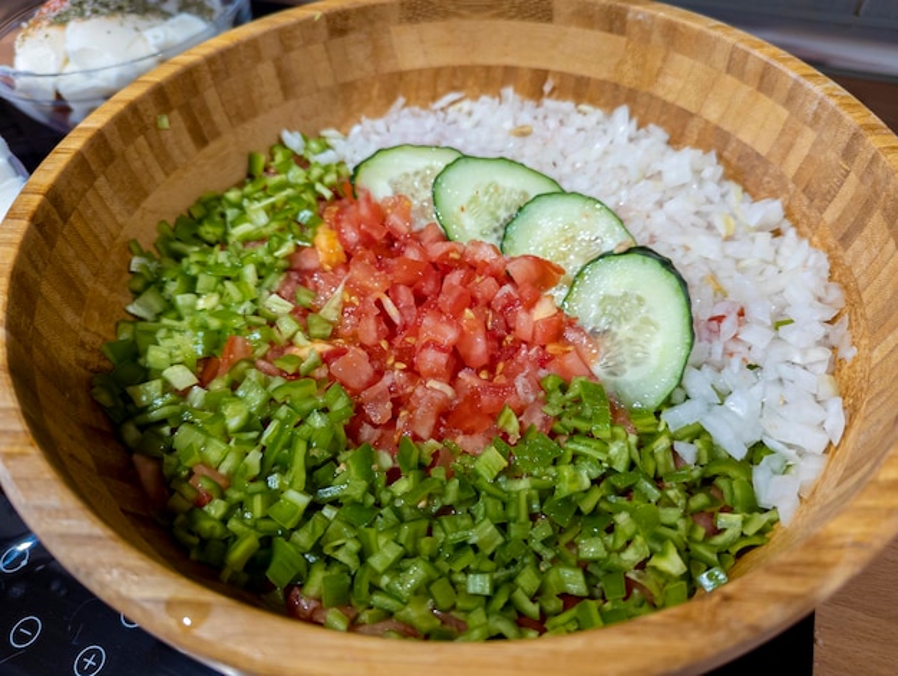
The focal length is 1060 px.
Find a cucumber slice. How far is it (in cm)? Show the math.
Pixel: (634, 323)
Edges: (617, 253), (656, 408)
Apparent size = √((656 − 617)² + (408 − 253)²) = 160 px
Actual size ≈ 4.9 cm
Depth = focal length × actual size ÷ apparent size = 1060 × 4.9 ÷ 160 = 32.5 cm
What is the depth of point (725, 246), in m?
0.356
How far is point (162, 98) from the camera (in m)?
0.348
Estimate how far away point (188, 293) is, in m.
0.350
